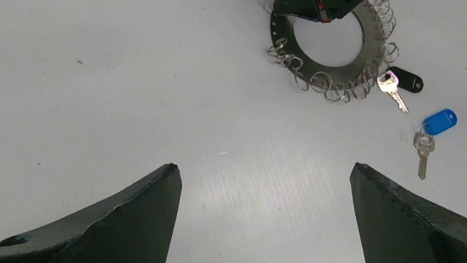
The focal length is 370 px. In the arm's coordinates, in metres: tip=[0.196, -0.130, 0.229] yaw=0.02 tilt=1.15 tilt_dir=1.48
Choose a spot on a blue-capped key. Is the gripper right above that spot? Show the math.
Blue-capped key: pixel (437, 123)
Spot straight below the gripper: (216, 203)
Gap right in the picture ≈ 0.246 m
Gap up in the picture ≈ 0.092 m
Picture right, in the arm's axes = (cos(yaw), sin(yaw)) = (cos(0.02), sin(0.02)) = (1.000, 0.020)
Picture up, in the arm's axes = (-sin(yaw), cos(yaw)) = (-0.020, 1.000)
Move = gap right × picture right + gap up × picture up = 0.246 × (1.000, 0.020) + 0.092 × (-0.020, 1.000) = (0.244, 0.097) m
Target = tip + move = (0.196, -0.130) + (0.244, 0.097) = (0.440, -0.033) m
Distance to move = √(0.244² + 0.097²) = 0.263 m
Lined up (within 0.02 m)? 0.263 ≥ 0.02, so no
